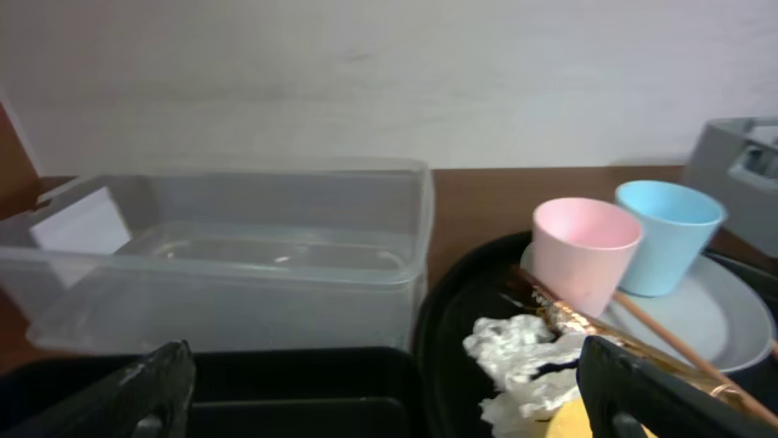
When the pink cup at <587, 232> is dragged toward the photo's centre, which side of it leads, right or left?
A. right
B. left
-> B.
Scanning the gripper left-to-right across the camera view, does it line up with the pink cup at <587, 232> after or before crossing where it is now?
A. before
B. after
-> B.
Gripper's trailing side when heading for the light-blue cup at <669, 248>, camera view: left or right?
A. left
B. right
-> A.
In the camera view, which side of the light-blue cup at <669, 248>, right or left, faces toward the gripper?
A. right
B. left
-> B.
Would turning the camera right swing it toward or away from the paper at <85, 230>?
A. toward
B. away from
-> B.
